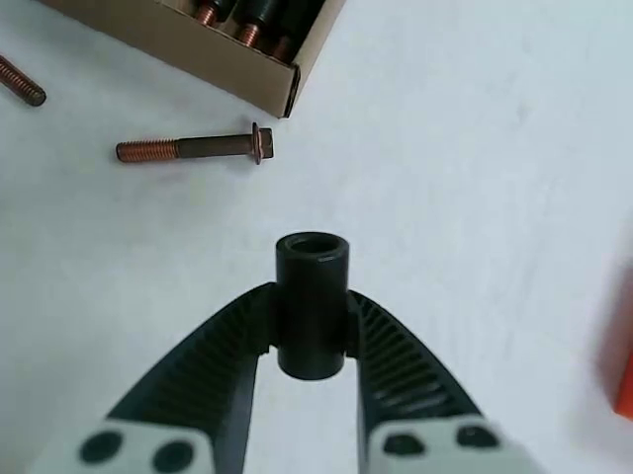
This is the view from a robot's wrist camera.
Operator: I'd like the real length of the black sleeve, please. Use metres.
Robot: About 0.044 m
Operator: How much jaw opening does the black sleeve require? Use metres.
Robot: About 0.020 m
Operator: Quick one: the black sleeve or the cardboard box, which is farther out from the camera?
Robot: The cardboard box
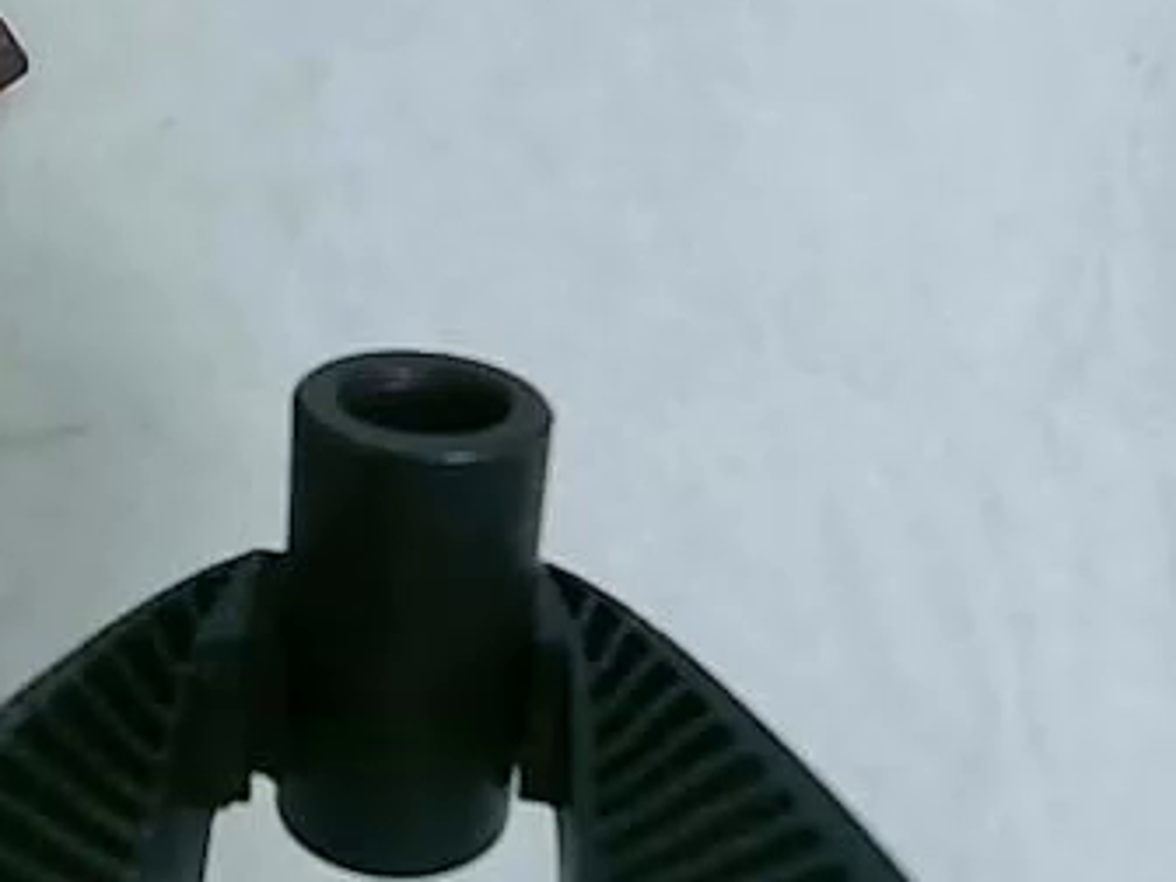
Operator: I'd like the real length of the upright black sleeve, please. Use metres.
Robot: About 0.043 m
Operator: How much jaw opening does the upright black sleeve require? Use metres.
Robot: About 0.020 m
